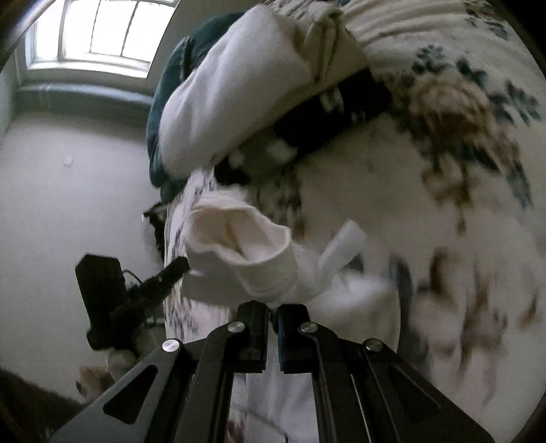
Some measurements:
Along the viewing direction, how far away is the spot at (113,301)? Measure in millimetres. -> The estimated depth of the spot at (113,301) from the camera is 154 millimetres.
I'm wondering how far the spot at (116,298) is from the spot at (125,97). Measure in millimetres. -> The spot at (125,97) and the spot at (116,298) are 1778 millimetres apart.
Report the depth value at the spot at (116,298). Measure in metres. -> The distance from the camera to the spot at (116,298) is 0.157 metres.
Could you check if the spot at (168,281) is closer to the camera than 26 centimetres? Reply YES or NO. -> YES
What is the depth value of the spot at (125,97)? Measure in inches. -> The distance from the camera to the spot at (125,97) is 43.3 inches.
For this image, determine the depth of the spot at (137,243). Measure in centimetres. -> From the viewpoint of this photo, the spot at (137,243) is 178.5 centimetres away.
